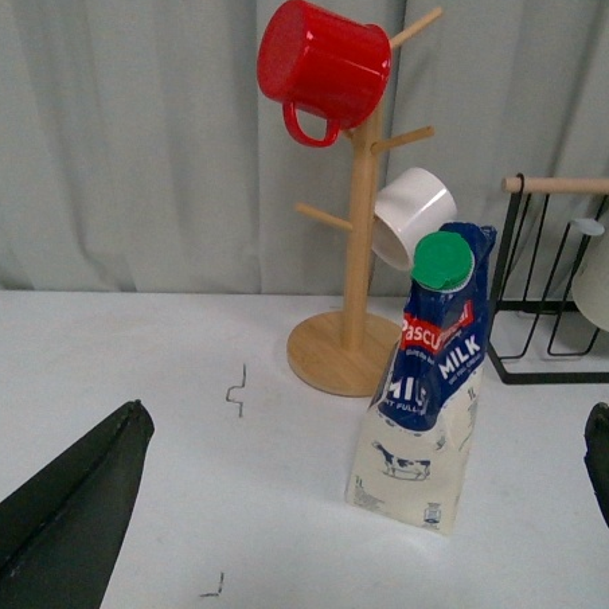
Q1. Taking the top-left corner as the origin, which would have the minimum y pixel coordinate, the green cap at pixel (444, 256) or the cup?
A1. the cup

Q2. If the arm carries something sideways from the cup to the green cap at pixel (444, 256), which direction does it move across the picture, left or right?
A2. right

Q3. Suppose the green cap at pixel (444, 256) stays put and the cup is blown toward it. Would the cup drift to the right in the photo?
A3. yes

